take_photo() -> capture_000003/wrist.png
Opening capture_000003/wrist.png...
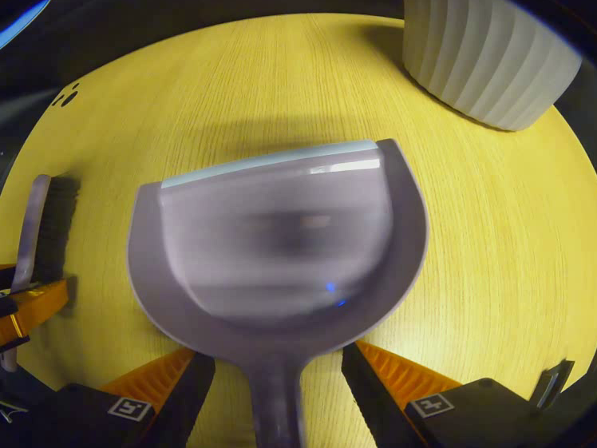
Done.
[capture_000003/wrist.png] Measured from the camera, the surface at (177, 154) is 198 mm away.
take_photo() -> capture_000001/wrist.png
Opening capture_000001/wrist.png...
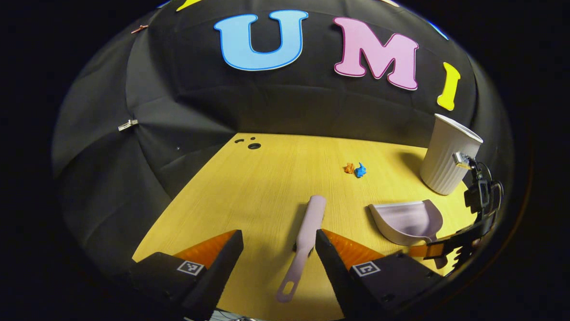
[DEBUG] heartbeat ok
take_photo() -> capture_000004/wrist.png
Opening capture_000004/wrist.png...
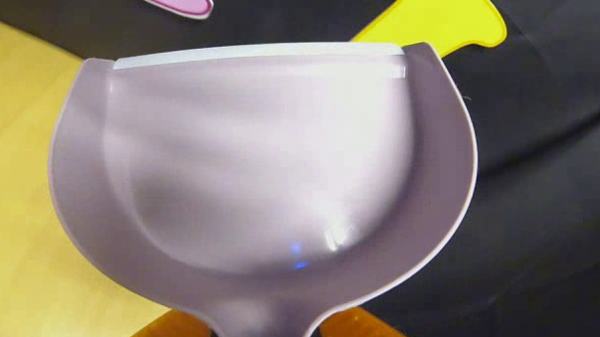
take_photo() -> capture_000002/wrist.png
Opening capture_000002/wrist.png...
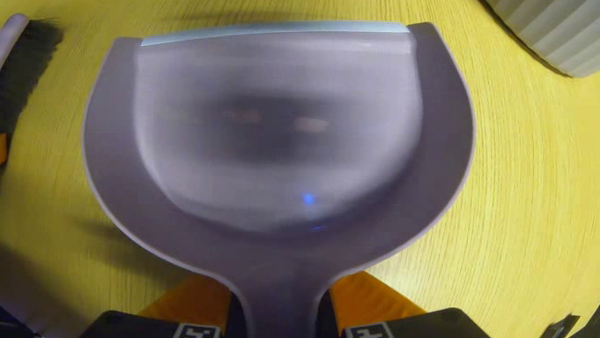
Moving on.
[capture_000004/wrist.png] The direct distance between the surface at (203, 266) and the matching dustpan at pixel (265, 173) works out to 56 mm.
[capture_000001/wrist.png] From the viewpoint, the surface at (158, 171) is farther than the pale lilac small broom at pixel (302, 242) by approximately 294 mm.
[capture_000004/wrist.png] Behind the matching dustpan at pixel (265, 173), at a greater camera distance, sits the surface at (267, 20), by 219 mm.
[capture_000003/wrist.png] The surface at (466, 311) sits 149 mm from the camera.
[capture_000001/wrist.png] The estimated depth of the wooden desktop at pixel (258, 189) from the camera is 399 mm.
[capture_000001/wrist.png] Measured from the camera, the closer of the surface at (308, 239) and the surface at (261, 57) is the surface at (308, 239).
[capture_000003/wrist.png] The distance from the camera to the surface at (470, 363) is 135 mm.
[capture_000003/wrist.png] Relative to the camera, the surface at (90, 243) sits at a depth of 173 mm.
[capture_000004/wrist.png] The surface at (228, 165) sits 145 mm from the camera.
